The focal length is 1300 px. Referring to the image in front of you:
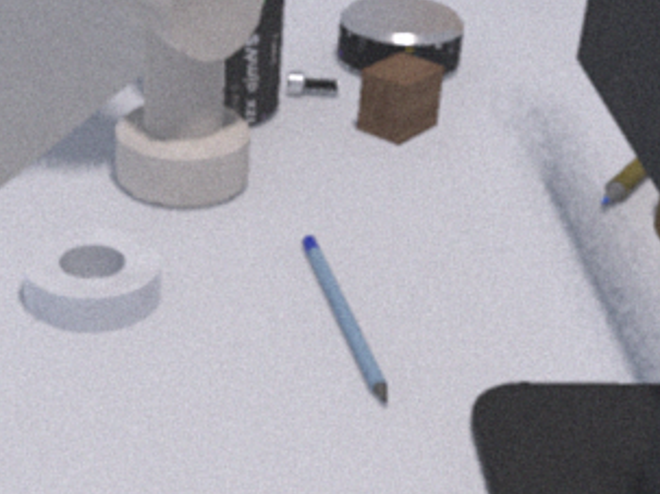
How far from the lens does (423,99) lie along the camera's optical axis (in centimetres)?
80.2

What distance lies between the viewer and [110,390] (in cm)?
56.6

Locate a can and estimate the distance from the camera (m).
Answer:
[399,31], 0.868 m

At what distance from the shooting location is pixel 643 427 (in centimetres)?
55.4

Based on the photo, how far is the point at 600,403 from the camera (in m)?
0.57

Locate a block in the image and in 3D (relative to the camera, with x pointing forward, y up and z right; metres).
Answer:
(399,99), at (0.786, 0.088, 0.041)

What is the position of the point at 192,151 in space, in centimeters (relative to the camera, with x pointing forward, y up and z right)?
(69.7, 5.1, -7.3)

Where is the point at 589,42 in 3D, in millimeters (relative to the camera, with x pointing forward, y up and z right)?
(679, 105, 133)

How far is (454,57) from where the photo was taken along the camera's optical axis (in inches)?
34.96

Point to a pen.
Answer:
[347,318]

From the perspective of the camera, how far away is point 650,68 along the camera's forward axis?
1.928 feet

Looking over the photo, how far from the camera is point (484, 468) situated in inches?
20.84

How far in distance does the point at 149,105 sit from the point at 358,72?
218 mm

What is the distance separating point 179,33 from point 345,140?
17.1 cm

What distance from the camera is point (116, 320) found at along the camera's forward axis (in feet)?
1.98
